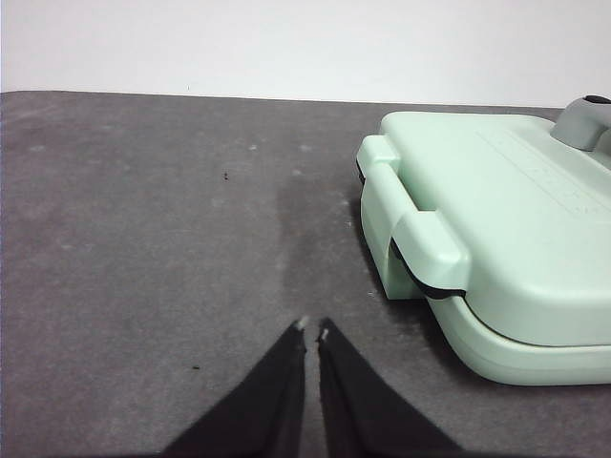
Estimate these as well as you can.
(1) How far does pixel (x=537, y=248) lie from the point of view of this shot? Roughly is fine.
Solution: 22 cm.
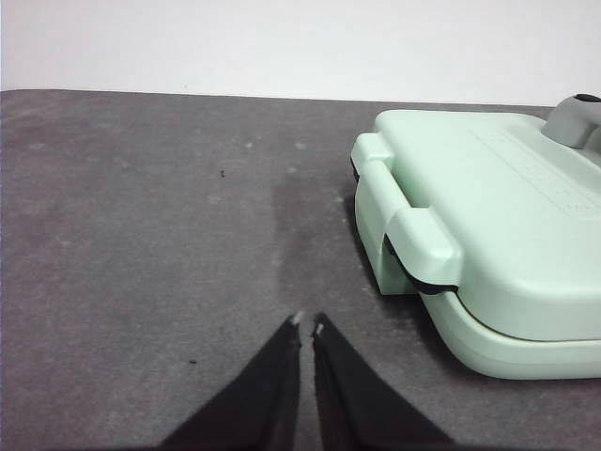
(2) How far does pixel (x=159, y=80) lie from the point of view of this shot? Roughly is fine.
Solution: 66 cm.
